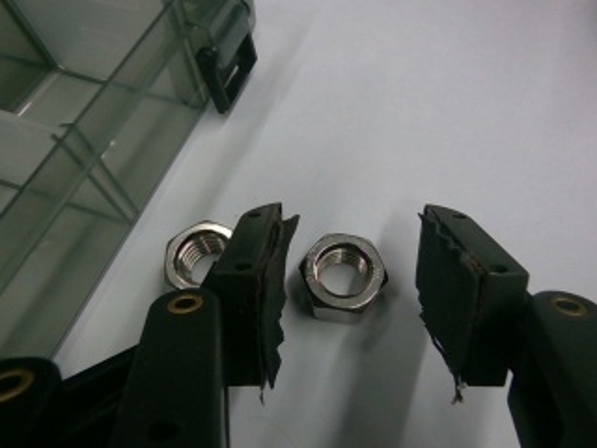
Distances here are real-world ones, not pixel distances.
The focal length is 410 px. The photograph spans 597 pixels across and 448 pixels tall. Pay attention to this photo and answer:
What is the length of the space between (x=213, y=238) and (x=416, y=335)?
61mm

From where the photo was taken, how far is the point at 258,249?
0.077 meters

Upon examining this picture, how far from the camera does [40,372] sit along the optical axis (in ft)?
0.184

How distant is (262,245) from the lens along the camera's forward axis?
7.9 centimetres

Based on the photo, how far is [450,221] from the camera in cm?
8.6

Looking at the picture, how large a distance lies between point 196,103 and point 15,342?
0.276ft

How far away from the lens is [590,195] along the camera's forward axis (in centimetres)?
12.5

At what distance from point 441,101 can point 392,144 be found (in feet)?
0.091

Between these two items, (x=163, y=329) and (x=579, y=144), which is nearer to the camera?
(x=163, y=329)

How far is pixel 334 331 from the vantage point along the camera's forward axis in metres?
0.108

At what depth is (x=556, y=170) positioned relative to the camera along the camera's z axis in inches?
5.09

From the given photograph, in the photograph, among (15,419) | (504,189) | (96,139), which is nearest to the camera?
(15,419)

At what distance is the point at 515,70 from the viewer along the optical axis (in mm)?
151

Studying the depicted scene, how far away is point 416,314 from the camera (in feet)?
0.358

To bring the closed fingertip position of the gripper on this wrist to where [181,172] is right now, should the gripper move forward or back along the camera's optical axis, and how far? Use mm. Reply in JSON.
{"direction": "forward", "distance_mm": 21}

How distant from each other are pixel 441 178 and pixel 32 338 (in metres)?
0.121

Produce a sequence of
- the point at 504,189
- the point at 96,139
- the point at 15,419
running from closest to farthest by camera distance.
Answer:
1. the point at 15,419
2. the point at 96,139
3. the point at 504,189

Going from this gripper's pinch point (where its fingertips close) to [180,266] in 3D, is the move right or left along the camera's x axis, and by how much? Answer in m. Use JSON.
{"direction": "left", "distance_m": 0.045}

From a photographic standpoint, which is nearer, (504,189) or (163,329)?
(163,329)

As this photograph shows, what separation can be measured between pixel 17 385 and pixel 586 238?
0.140m

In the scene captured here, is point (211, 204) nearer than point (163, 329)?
No

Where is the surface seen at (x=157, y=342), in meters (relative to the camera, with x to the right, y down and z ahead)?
(-0.020, 0.017, 0.059)

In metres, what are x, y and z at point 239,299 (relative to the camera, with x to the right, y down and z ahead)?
(-0.010, 0.013, 0.070)

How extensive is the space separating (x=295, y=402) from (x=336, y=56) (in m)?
0.124

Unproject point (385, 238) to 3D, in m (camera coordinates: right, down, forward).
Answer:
(0.026, 0.004, 0.120)

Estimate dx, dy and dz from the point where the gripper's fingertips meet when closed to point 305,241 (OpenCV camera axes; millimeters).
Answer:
(-12, -2, 7)

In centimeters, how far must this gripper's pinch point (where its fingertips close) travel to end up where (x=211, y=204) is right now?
4.6
